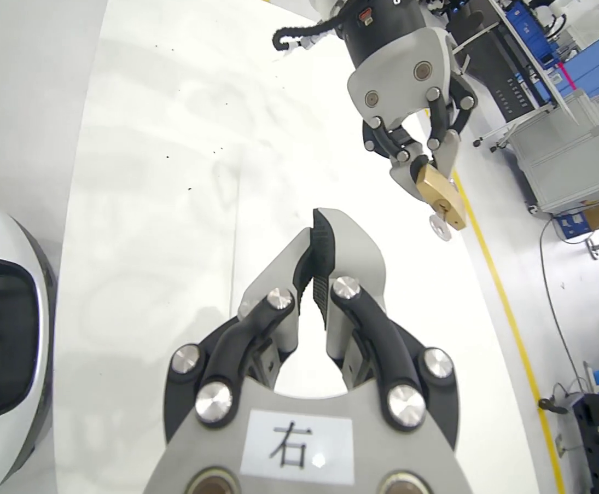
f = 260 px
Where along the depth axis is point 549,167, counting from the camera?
The camera is 93.3 in from point 549,167.
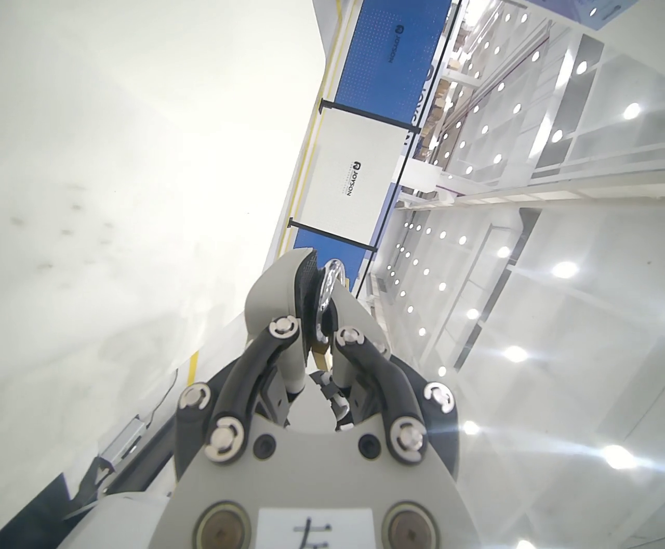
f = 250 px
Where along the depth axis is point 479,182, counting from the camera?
The camera is 325.2 in from point 479,182.
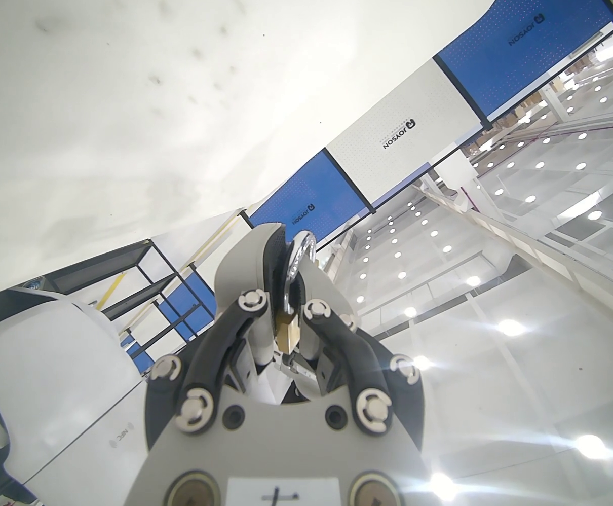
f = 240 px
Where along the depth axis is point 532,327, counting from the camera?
The camera is 235.8 in from point 532,327.
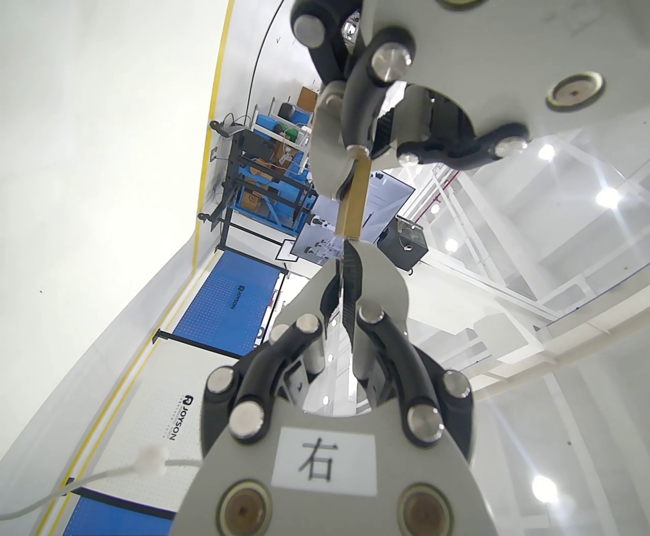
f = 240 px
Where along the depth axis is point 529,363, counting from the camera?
The camera is 137.8 in from point 529,363.
